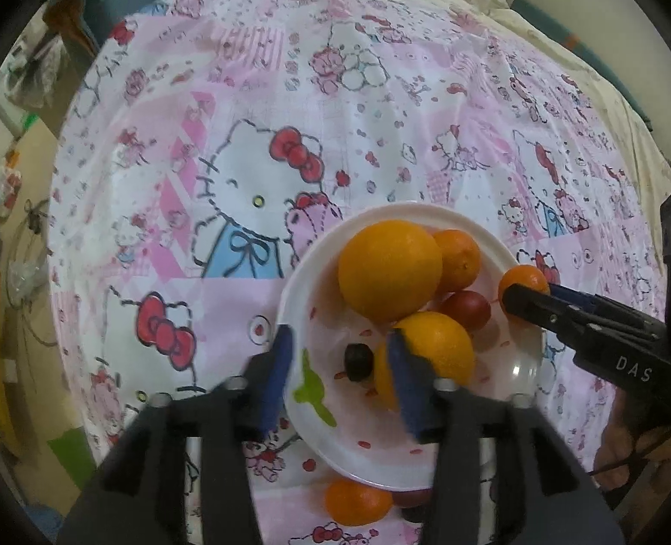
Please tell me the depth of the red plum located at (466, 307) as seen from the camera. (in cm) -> 16.1
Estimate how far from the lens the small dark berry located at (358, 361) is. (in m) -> 0.152
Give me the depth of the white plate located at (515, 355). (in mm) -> 167
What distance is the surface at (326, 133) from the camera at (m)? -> 0.199
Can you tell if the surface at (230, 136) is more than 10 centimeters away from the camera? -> Yes
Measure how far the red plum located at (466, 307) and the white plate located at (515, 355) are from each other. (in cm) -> 7.0
